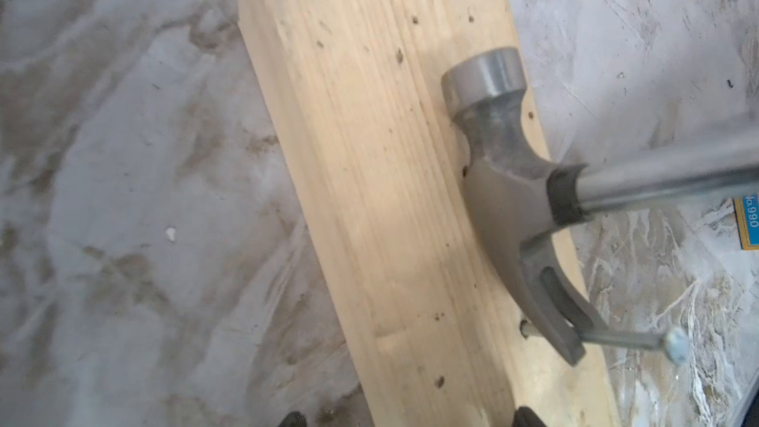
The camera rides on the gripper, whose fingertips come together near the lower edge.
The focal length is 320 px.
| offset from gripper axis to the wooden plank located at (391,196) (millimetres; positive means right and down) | [-4, -60] |
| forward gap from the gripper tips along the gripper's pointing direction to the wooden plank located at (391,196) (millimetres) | 20 |
